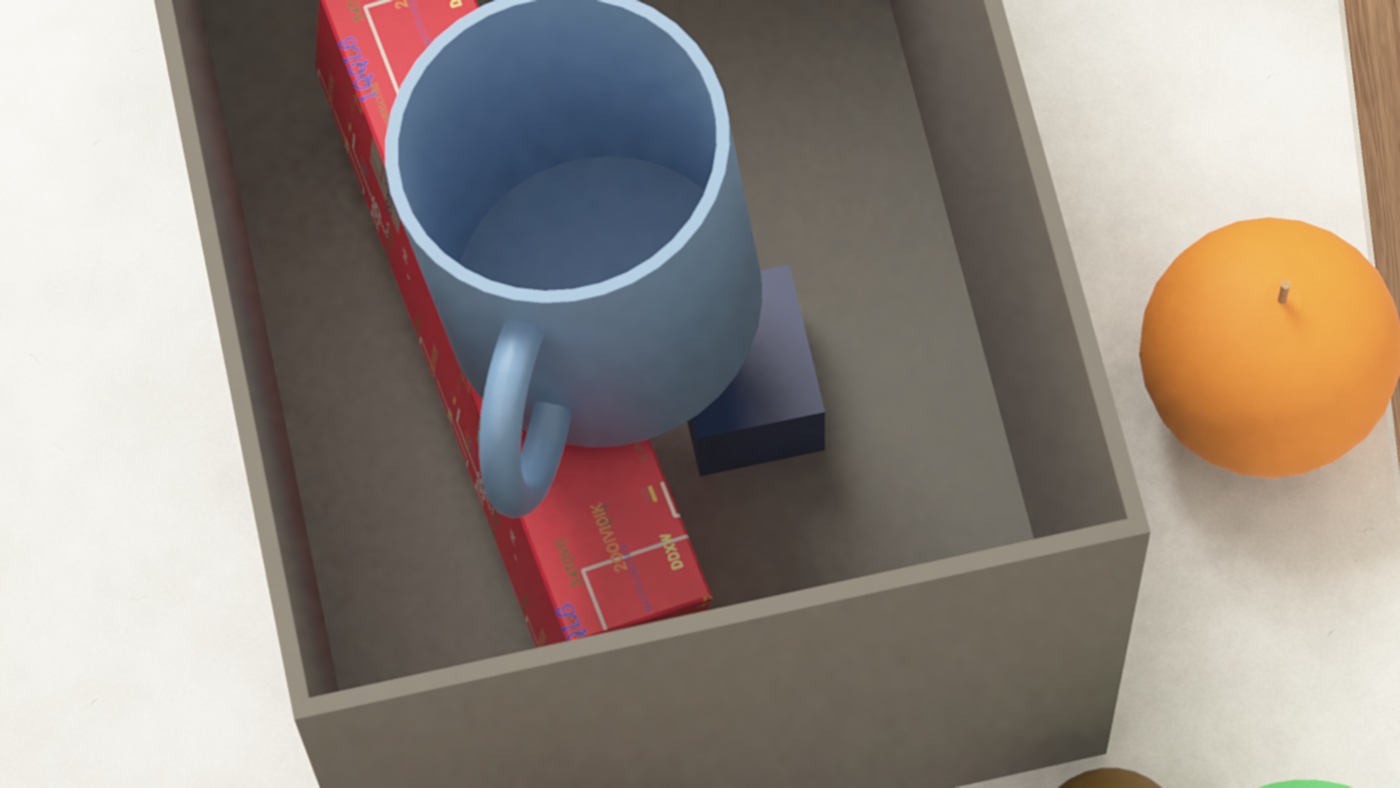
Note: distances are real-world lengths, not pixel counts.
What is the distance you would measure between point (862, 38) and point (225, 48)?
0.595 ft

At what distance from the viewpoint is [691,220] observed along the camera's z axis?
40.10 inches

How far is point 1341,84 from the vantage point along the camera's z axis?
3.996 feet

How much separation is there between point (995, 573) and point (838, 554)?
177 millimetres

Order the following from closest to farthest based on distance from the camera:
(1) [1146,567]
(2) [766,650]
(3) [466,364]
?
(2) [766,650]
(3) [466,364]
(1) [1146,567]

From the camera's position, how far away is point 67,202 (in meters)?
1.22

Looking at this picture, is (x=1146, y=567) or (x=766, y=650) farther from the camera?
(x=1146, y=567)

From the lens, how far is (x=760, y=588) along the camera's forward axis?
1.16 metres

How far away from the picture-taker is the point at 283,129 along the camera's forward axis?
3.998 ft

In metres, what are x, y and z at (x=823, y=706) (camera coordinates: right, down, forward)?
(0.030, 0.076, 1.054)

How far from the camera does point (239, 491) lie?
1181mm

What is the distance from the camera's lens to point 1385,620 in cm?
115.8

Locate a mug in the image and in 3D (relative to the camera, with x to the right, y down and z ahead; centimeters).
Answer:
(568, 201), at (-3.4, -5.0, 112.6)

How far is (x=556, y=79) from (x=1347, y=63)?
259mm

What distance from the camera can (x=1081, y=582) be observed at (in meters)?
1.01

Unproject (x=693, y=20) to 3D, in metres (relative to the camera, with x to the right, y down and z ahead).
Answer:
(-0.002, -0.106, 1.228)

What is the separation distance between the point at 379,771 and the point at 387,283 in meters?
0.21

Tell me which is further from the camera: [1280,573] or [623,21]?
[1280,573]
